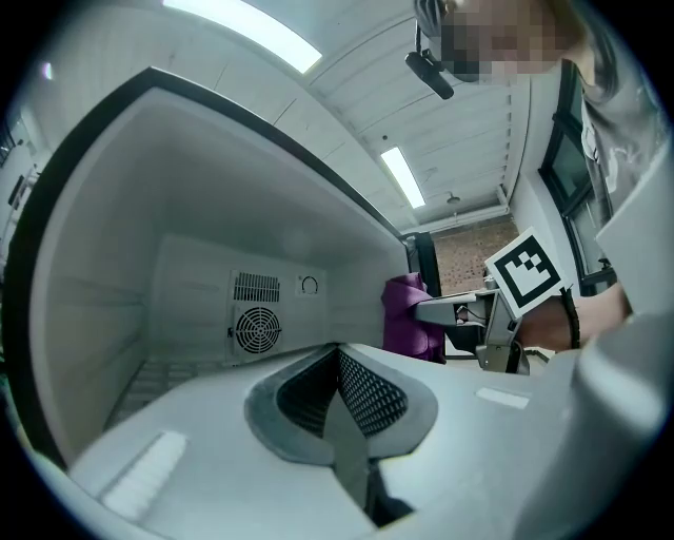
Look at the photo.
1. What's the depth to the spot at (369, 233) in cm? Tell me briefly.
Around 22.6 cm.
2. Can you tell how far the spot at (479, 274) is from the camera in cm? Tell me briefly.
The depth is 230.2 cm.
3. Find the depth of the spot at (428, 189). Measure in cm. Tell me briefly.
Somewhere near 214.5 cm.
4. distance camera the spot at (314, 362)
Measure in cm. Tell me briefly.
8.3 cm from the camera.
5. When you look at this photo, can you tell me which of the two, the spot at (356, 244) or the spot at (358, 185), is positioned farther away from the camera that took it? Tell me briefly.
The spot at (358, 185) lies farther out.
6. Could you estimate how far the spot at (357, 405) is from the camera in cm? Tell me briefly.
7.4 cm, roughly.
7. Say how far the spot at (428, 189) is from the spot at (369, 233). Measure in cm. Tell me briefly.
264.6 cm
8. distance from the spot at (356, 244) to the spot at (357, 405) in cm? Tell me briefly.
They're about 22.2 cm apart.
